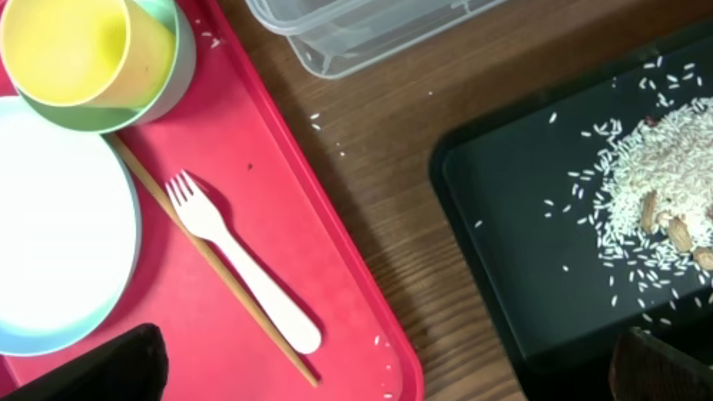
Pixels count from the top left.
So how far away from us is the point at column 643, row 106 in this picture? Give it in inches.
roughly 11.2 inches
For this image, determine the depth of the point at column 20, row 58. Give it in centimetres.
roughly 26.2 centimetres
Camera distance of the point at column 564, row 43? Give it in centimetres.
roughly 29.3 centimetres
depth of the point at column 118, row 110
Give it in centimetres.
roughly 29.8 centimetres
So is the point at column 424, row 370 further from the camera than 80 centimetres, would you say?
no
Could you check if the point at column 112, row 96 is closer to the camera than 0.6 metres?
yes
